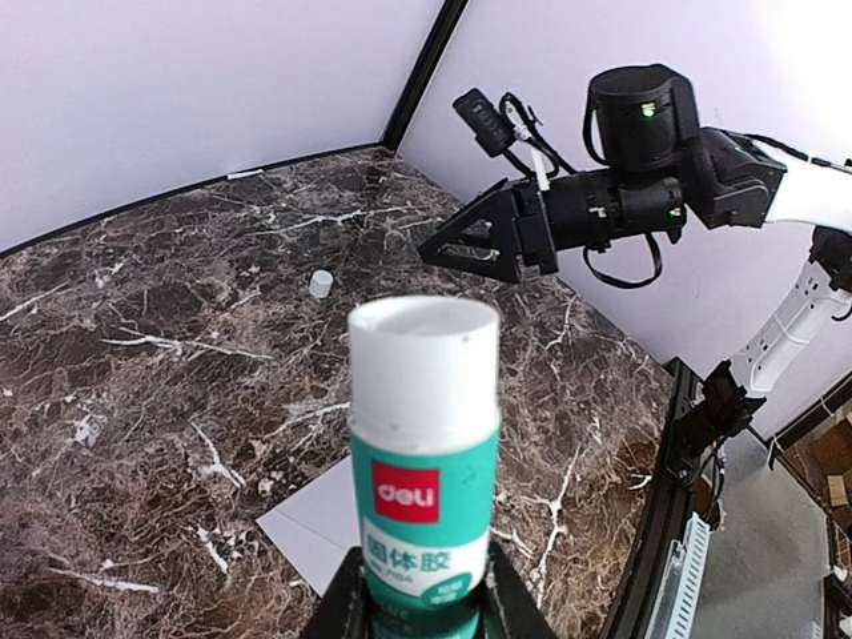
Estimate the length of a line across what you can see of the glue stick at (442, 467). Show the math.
Physical size ~ 2.1 cm
Edges: (353, 468), (496, 467)
Apparent size = sqrt((496 - 353)**2 + (468 - 467)**2) = 143 px
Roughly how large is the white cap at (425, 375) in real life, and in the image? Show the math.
Physical size ~ 2.0 cm
Edges: (353, 375), (497, 375)
Apparent size = 497 - 353 = 144 px
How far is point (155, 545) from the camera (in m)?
0.269
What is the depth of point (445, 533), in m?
0.064
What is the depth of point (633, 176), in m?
0.291
